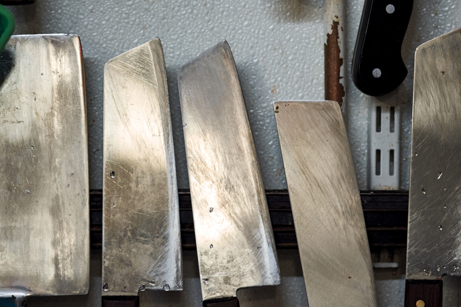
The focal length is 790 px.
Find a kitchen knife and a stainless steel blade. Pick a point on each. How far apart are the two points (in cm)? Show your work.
Kitchen knife: pixel (135, 231), depth ≈ 62.8 cm
Stainless steel blade: pixel (36, 169), depth ≈ 63.1 cm
Offset across the image ≈ 9.4 cm
Depth offset = 63.1 - 62.8 = 0.3 cm
Total distance = sqrt(offset across the image^2 + depth offset^2) = sqrt(9.4^2 + 0.3^2) = 9.4 cm
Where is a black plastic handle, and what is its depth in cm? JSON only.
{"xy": [389, 3], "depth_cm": 65.7}
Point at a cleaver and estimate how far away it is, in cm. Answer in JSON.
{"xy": [226, 231], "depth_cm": 62.7}
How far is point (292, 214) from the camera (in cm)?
64.6
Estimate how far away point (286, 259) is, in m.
0.675
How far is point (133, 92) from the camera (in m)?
0.637
